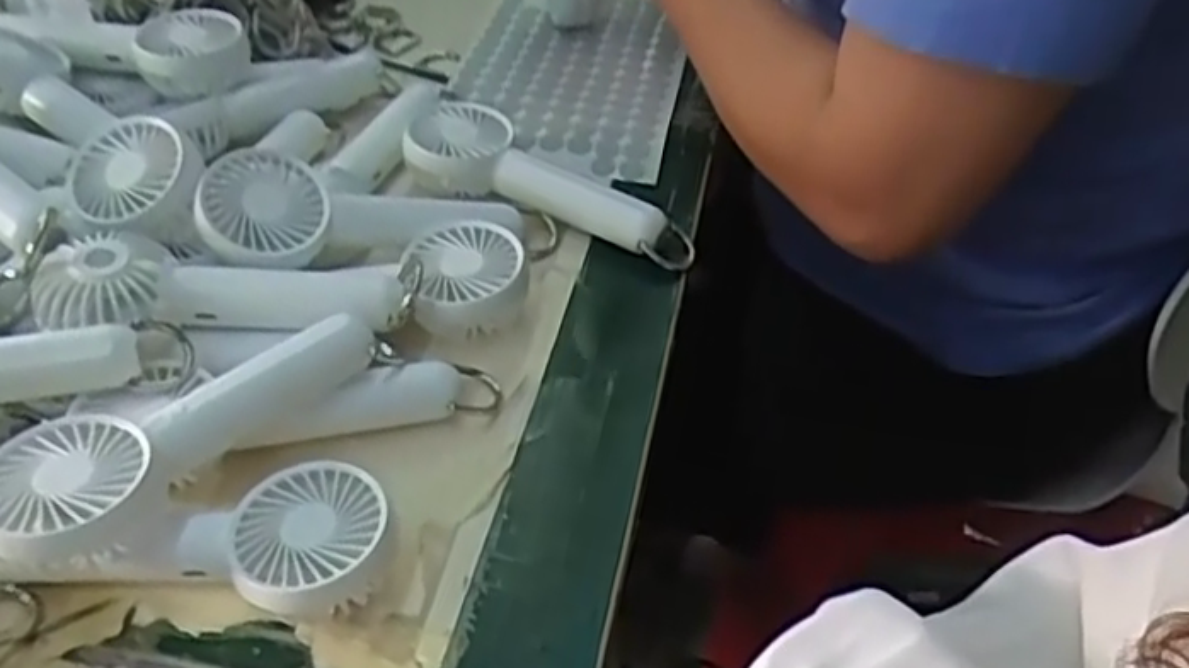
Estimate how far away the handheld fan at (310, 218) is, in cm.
47.7
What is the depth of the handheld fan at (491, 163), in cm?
52.6
